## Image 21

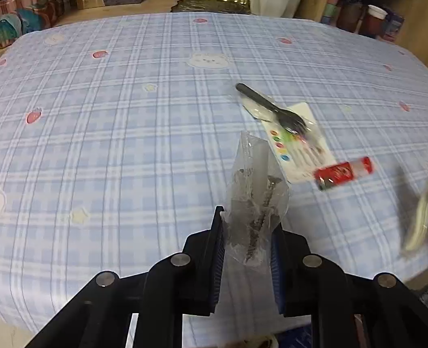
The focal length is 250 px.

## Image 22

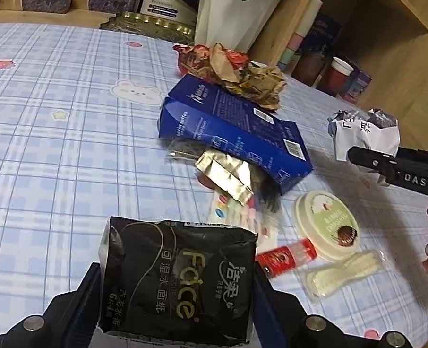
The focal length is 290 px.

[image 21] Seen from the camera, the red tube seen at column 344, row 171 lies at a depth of 24.4 cm.
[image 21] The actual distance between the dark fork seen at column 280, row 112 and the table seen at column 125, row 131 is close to 17.8 cm.
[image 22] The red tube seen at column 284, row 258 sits 23.3 cm from the camera.
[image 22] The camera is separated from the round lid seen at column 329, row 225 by 28.1 cm.
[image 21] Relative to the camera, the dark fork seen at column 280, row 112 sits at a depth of 27.5 cm.
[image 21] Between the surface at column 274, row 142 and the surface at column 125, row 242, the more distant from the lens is the surface at column 274, row 142.
